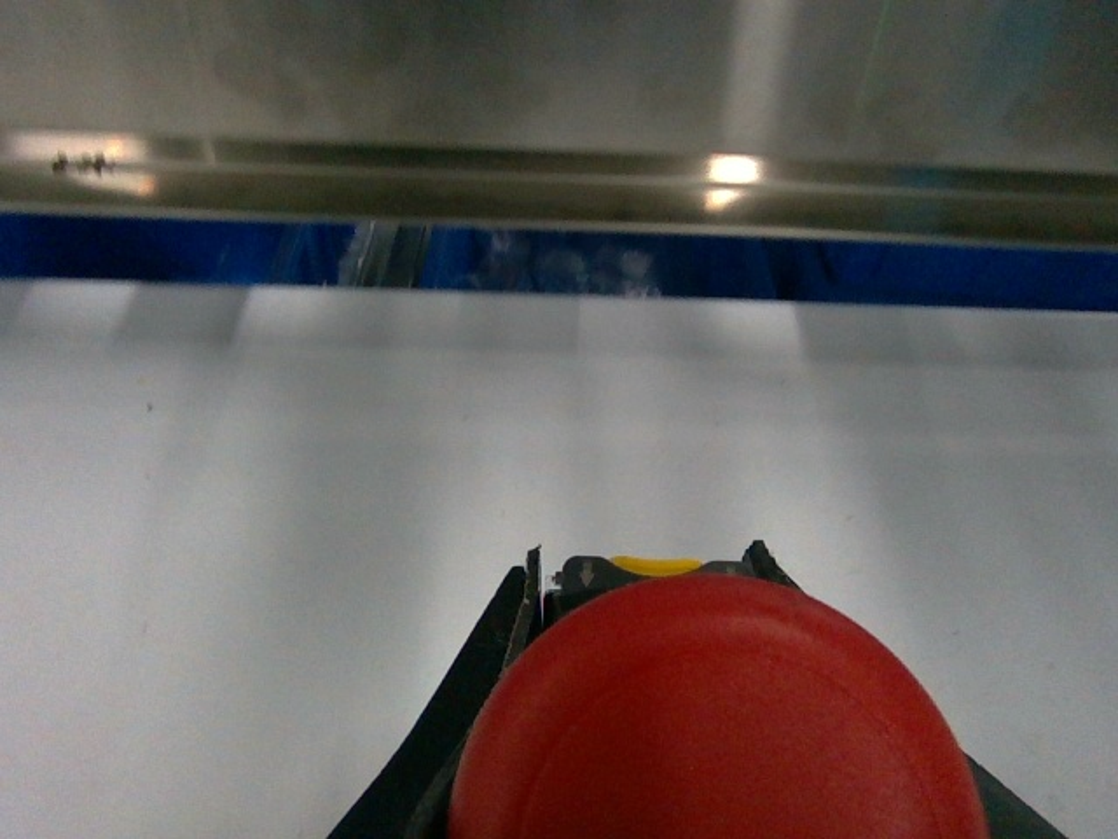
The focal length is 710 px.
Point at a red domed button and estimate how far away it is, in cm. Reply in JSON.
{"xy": [717, 717], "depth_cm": 6.0}
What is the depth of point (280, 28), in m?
0.196
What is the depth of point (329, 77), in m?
0.207
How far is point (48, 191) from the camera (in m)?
0.241
